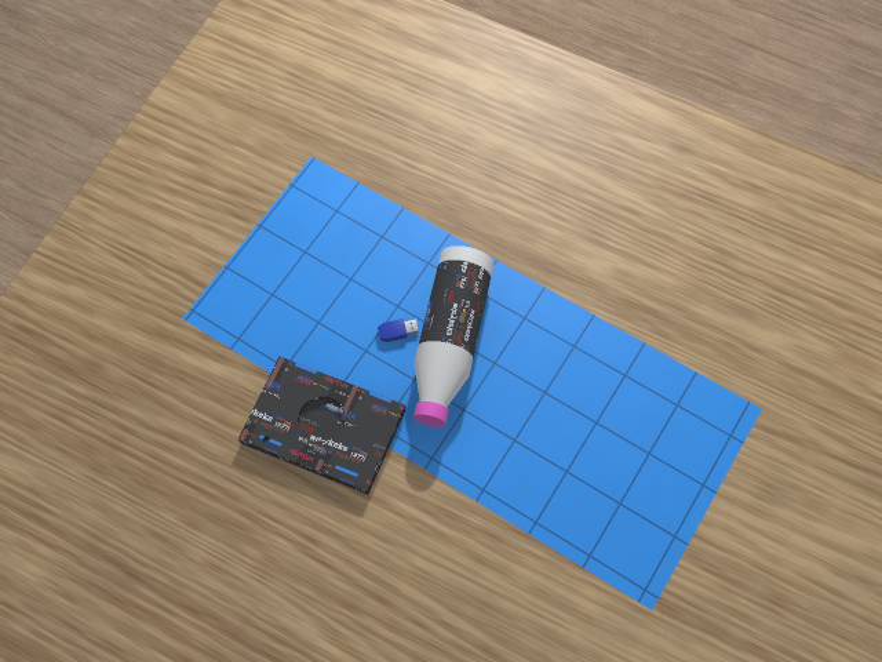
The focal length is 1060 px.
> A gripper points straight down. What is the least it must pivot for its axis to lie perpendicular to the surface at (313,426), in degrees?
0°
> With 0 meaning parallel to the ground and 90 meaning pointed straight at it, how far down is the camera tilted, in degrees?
67°
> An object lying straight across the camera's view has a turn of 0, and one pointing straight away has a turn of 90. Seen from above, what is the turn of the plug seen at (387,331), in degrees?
13°
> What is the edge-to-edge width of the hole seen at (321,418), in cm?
4.4 cm
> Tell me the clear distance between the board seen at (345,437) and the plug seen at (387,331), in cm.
5.4 cm
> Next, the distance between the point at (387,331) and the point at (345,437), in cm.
11.3 cm
